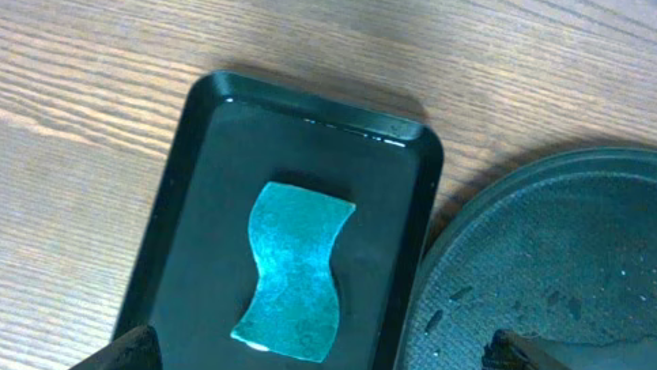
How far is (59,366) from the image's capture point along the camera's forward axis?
31.9cm

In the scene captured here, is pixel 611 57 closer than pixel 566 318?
No

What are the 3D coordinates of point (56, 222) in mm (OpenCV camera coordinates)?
(-209, 29, 335)

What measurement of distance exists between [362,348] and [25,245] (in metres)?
0.27

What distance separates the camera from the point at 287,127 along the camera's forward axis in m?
0.35

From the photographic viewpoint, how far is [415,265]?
12.32 inches

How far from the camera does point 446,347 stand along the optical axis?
33.3cm

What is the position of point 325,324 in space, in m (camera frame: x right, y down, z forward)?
(-0.002, 0.097, 0.305)

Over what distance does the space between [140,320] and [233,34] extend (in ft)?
0.77

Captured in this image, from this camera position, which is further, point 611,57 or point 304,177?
point 611,57

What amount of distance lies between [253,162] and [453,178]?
0.523ft

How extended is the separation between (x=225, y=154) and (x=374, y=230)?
0.431ft

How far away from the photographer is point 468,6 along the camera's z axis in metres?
0.38

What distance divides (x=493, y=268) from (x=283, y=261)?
164mm

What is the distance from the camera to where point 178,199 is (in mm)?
334

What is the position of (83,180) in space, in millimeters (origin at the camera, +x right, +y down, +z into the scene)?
(-191, -4, 341)

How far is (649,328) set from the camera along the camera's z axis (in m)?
0.34

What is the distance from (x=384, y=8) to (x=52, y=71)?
0.908 ft

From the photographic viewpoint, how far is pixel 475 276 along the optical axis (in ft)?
1.12

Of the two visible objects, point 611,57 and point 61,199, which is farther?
point 611,57

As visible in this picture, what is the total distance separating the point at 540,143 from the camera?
363 millimetres
